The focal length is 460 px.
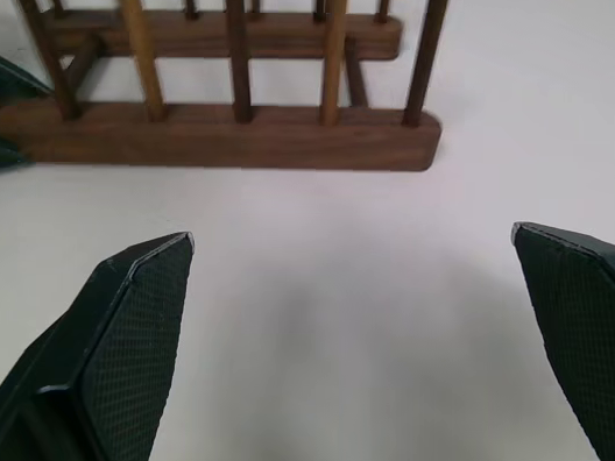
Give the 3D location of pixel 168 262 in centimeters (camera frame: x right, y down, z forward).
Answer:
(-2.7, 0.6, 8.9)

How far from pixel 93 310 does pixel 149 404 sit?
0.020m

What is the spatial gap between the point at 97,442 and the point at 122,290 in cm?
2.1

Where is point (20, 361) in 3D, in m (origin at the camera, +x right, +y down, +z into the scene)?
(-0.038, 0.017, 0.061)

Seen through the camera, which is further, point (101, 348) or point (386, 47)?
point (386, 47)

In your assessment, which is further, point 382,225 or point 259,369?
point 382,225

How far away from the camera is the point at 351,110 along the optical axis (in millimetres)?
209

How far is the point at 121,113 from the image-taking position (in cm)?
20.1

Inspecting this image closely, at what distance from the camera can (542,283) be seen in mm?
91

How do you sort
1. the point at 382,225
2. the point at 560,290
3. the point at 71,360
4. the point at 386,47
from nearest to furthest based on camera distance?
the point at 71,360, the point at 560,290, the point at 382,225, the point at 386,47

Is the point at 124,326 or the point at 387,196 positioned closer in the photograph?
the point at 124,326

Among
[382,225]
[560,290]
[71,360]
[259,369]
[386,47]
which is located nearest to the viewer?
[71,360]

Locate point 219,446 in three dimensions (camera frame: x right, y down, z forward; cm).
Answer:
(-2.3, 5.7, 12.2)

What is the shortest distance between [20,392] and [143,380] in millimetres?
20

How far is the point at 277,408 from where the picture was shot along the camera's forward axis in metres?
0.131

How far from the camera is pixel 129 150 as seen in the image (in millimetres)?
201

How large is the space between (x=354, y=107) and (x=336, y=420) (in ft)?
0.448

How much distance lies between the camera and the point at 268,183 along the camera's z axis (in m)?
0.201

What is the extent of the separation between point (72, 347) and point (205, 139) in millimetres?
148

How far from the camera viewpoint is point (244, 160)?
0.204 metres

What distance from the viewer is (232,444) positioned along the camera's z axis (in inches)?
4.86

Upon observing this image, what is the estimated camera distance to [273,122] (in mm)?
199
